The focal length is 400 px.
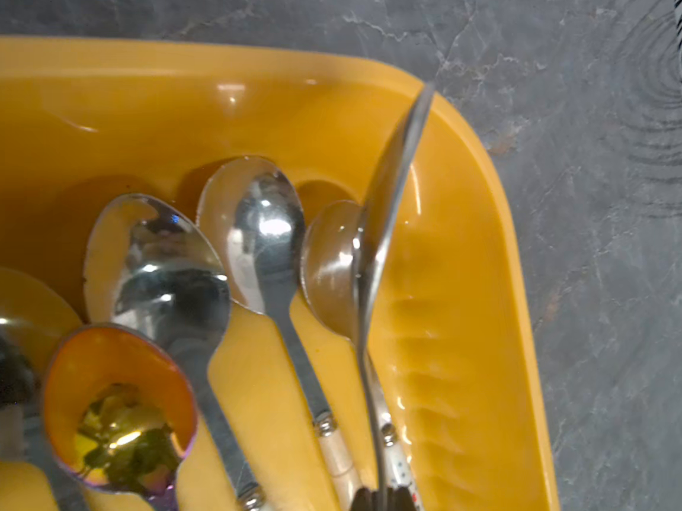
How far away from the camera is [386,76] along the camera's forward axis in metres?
0.102

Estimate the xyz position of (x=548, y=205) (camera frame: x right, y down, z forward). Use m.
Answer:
(0.133, -0.029, 0.243)

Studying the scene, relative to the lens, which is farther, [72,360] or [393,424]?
[393,424]

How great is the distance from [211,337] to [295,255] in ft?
0.116

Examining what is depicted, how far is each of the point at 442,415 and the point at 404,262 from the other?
0.206 feet

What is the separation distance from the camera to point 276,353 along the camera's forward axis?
146mm

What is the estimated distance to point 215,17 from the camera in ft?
0.488

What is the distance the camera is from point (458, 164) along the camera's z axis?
118 millimetres

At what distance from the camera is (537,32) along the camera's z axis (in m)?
0.246

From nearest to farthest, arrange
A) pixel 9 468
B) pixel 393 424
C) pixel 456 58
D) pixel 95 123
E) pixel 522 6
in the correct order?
pixel 95 123
pixel 9 468
pixel 393 424
pixel 456 58
pixel 522 6

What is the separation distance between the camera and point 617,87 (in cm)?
29.6

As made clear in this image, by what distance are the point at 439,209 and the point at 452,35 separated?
0.121 m

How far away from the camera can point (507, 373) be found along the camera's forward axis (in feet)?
0.423

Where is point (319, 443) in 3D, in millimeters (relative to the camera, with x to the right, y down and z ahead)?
(-8, 68, 152)

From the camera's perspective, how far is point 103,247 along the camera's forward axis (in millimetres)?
106

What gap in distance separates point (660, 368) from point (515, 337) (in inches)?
11.92

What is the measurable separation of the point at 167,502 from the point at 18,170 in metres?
0.095

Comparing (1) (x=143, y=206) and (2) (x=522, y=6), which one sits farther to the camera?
(2) (x=522, y=6)

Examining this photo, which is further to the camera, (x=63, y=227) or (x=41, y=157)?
(x=63, y=227)

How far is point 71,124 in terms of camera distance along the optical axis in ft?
0.276

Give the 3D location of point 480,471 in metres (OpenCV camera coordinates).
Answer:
(0.056, 0.081, 0.149)

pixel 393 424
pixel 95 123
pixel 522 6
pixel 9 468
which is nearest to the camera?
pixel 95 123

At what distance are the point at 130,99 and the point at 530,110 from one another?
228 mm
